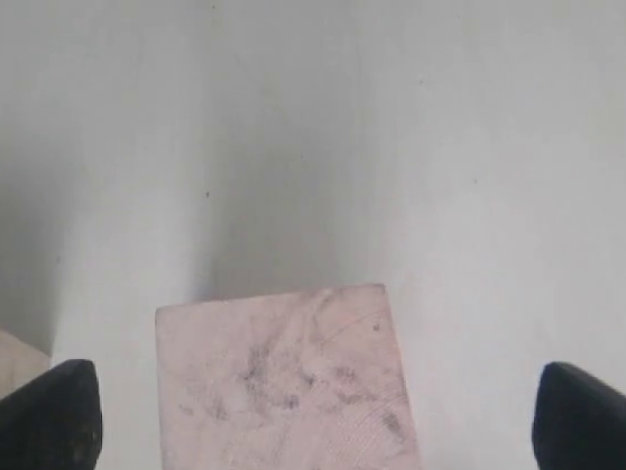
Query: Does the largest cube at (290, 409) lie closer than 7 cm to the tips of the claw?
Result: yep
